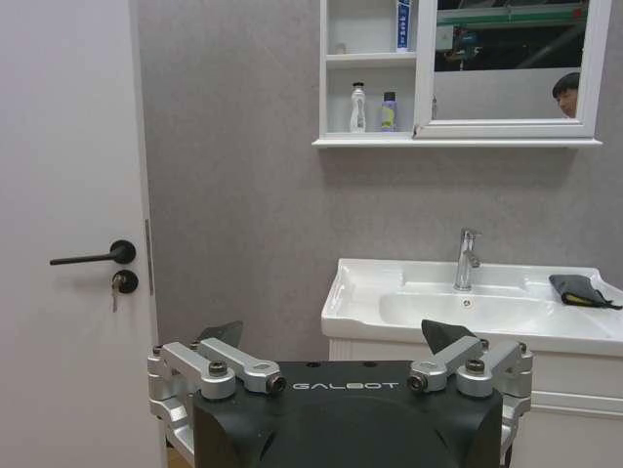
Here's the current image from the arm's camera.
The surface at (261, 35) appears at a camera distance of 124 centimeters.
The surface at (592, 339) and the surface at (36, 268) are 115 centimeters apart.
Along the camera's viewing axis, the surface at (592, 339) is 76 centimeters out.
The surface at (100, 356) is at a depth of 84 centimeters.
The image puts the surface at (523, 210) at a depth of 119 centimeters.
